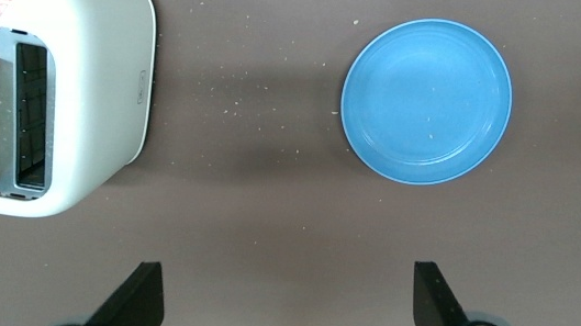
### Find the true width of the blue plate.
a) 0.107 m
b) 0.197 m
b)

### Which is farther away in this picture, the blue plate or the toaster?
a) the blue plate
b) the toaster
a)

